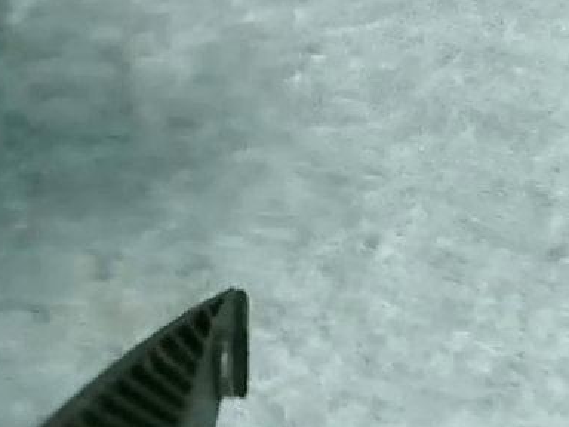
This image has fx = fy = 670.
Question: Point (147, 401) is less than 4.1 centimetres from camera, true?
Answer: no

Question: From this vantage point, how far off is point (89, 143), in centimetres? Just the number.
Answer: 20.1

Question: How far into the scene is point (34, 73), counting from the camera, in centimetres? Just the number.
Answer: 20.1

